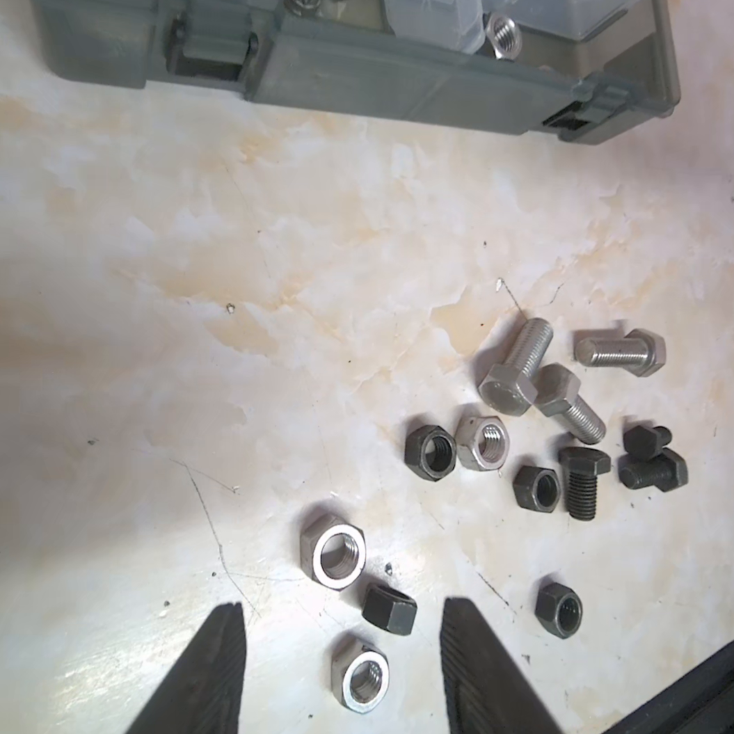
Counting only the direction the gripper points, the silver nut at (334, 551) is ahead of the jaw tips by 7.4 cm.
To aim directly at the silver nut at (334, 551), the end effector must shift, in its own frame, down.
